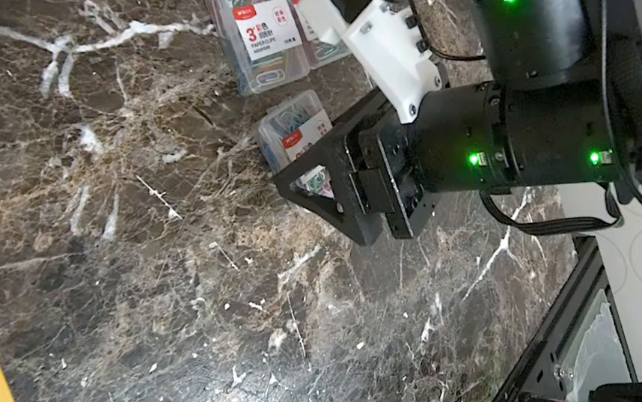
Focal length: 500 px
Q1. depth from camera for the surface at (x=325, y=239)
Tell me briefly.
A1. I'd say 383 millimetres.

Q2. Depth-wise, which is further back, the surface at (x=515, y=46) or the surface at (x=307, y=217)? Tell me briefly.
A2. That's the surface at (x=307, y=217).

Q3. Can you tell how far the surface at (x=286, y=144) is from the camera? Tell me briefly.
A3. Depth: 345 millimetres.

